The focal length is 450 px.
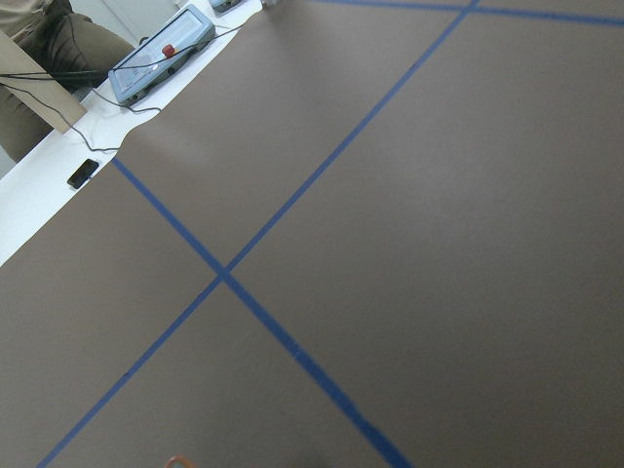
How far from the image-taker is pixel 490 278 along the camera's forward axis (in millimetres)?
360

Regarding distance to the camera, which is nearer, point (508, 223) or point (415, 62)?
point (508, 223)

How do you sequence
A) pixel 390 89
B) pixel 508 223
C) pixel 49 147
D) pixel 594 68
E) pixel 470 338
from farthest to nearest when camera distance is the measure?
1. pixel 49 147
2. pixel 390 89
3. pixel 594 68
4. pixel 508 223
5. pixel 470 338

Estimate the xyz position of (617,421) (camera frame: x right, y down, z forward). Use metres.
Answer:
(0.186, 0.113, 0.273)

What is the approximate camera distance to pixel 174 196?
60.9 centimetres

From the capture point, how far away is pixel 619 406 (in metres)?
0.277

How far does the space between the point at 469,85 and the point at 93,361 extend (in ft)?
1.677

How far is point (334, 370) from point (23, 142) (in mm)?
1346

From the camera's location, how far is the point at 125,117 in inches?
43.38

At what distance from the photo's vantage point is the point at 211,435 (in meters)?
0.375

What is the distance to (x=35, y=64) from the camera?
3.758ft

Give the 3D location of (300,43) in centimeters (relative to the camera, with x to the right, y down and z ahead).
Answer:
(-1.8, -31.0, 72.8)

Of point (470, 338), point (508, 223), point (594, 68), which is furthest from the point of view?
point (594, 68)

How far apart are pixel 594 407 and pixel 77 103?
132.6 cm

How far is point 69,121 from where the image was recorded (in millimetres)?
1223

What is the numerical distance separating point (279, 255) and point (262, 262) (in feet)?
0.063

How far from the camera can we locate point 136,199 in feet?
2.100

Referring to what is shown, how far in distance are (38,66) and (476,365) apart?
50.12 inches

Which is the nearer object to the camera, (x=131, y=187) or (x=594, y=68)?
(x=594, y=68)

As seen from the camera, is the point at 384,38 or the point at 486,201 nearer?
the point at 486,201

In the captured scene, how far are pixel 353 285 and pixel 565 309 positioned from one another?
6.61 inches

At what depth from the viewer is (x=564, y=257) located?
0.347 meters

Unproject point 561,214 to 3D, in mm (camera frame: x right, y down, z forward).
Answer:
(203, -17, 369)
